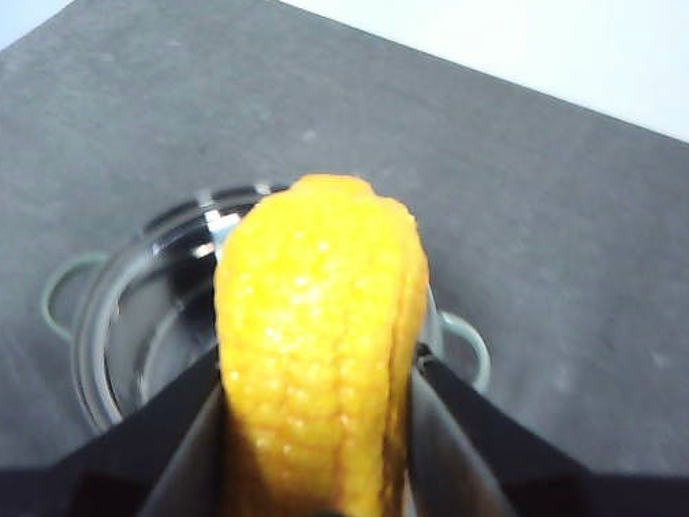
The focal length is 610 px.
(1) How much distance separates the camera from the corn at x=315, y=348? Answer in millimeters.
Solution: About 99 millimeters from the camera.
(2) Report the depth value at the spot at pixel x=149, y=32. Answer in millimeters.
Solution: I'd say 817 millimeters.
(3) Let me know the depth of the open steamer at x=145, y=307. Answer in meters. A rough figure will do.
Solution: The depth is 0.46 meters.
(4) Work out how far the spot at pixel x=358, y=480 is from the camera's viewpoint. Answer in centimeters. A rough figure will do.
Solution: Around 10 centimeters.
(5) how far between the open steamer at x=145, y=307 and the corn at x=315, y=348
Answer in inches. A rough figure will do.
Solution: They're about 15 inches apart.
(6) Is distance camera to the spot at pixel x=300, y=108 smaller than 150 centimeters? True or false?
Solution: True.
